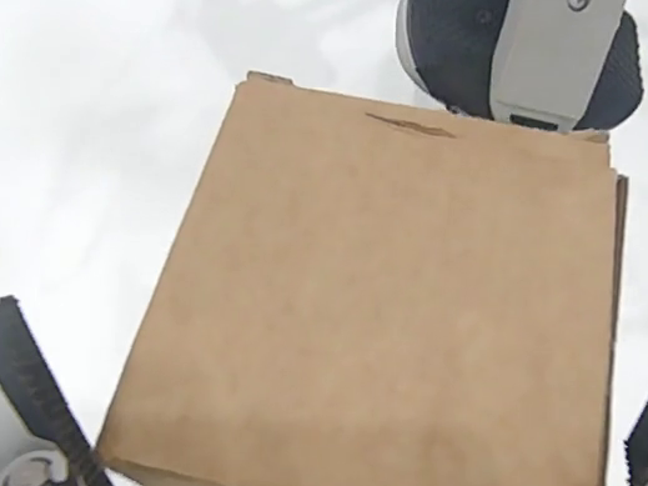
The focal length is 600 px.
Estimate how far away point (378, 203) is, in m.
0.112
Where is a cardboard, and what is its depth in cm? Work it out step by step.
Location: (375, 341)
Edges: (156, 287), (609, 369)
Size in pixels = √((609 - 156)² + (369 - 287)²) = 460 px
Physical size ≈ 7.9 cm
Depth = focal length × physical size / size in pixels = 600 × 7.9 / 460 = 10.3 cm
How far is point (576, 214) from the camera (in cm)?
11.6
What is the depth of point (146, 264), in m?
0.193
